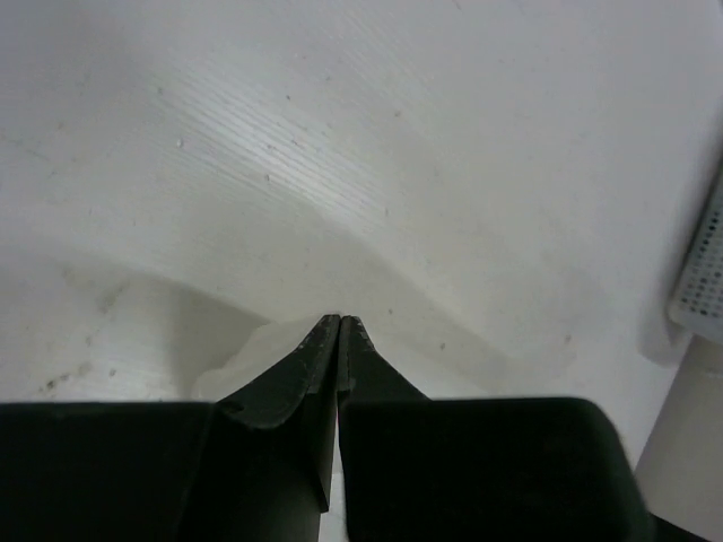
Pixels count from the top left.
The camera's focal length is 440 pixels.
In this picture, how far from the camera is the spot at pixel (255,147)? 242 millimeters, roughly.
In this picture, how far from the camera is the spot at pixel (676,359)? 691 millimeters, roughly.
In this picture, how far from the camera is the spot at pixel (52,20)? 182 millimeters, roughly.
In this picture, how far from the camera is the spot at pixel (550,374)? 481 millimeters, roughly.
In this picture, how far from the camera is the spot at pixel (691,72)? 500 millimeters, roughly.
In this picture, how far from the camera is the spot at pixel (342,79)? 262 millimeters, roughly.
